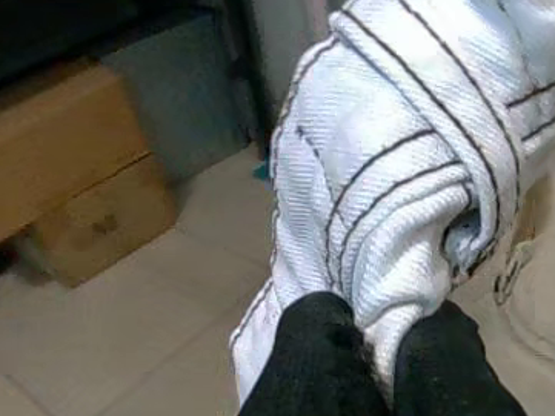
Operator: Is point (x=440, y=402) located more distant from the camera compared to point (x=521, y=141)? Yes or no?
Robot: No.
Operator: Guess how far point (x=402, y=260) is from the lens.
Robot: Approx. 0.081 m.
Operator: Does the gap between the lens and point (x=501, y=85) exceed 0.2 m? Yes or no?
Robot: No.
Operator: What's the length of the vector from point (x=366, y=335) to point (x=518, y=75)?
Robot: Approx. 0.046 m.
Operator: Compute the depth of point (x=366, y=335) in camera coordinates.
Robot: Approx. 0.079 m.
Operator: Tell me how far into the scene point (x=518, y=75) sits, measured from the camera.
Robot: Approx. 0.091 m.
Operator: What's the range from the camera to point (x=449, y=33)?
Robot: Approx. 0.095 m.
